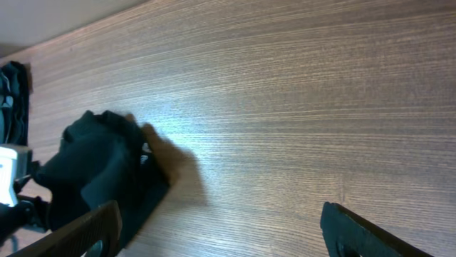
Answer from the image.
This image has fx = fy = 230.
Query: distance left right from fingers to the cloth seen at column 103, row 168? No need to be exact.
Result: Left 17 cm.
Query: how far do I still have to push forward to be even with the cloth seen at column 103, row 168
No need to be exact.
Result: ~20 cm.
